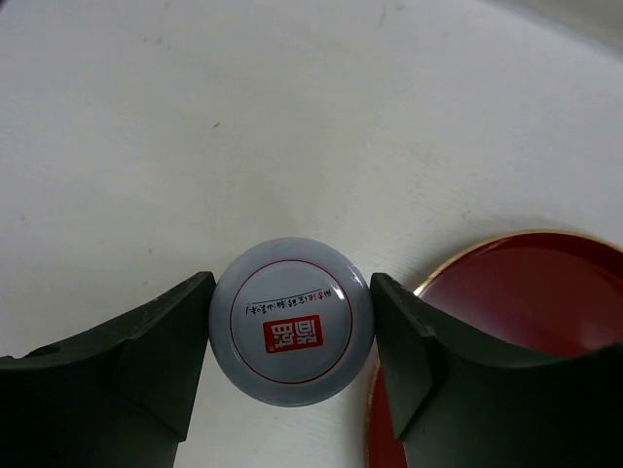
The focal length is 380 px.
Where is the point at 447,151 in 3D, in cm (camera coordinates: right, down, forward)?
(12.4, -7.6, 32.8)

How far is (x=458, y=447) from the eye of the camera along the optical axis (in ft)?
0.232

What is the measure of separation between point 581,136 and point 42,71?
0.471 m

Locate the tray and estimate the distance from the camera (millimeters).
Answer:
(506, 322), 303 millimeters

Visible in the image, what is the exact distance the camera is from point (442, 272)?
0.942ft

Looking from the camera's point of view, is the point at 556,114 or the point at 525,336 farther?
the point at 556,114

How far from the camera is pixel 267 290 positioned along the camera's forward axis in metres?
0.134

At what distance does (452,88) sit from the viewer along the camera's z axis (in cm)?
34.0

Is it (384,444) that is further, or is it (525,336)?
(525,336)

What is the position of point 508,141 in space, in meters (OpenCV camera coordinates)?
(0.182, -0.087, 0.336)

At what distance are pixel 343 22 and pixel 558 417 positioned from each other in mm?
366

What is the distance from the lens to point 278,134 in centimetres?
31.5

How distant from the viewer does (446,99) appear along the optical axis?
33.7 centimetres

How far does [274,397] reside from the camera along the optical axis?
0.132 meters

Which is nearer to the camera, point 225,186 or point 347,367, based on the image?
point 347,367

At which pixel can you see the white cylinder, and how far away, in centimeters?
[293,331], 13.3 centimeters

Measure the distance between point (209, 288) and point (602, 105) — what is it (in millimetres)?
406

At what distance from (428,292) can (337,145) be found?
0.141 m

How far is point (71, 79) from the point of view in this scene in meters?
0.306
